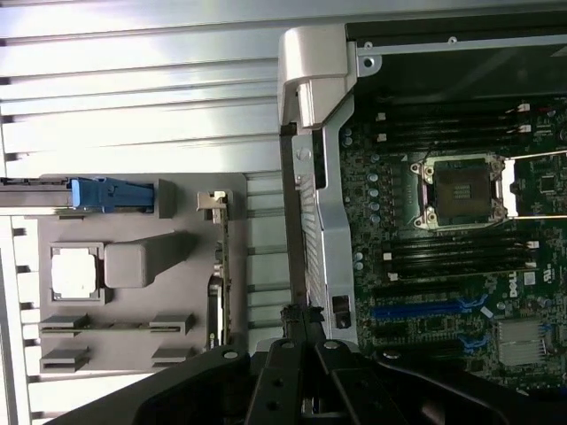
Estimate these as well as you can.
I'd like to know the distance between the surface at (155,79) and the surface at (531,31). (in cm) 32.7 centimeters
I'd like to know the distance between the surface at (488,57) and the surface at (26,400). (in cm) 53.8 centimeters
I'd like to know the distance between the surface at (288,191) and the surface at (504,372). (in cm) 29.4 centimeters
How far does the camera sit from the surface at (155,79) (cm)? 36.6 centimeters
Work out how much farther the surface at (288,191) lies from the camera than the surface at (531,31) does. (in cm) 14.3 centimeters
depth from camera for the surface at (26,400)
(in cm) 37.7 centimeters
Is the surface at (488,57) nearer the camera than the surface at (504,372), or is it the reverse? the surface at (488,57)
